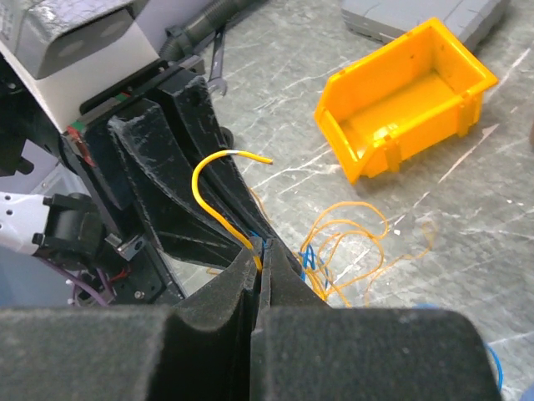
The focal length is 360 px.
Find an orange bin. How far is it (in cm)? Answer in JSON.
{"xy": [400, 100], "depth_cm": 48.3}
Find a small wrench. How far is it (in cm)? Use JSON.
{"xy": [216, 83], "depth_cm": 63.4}
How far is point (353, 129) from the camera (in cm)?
49.5
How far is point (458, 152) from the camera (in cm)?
43.0
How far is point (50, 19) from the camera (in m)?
0.108
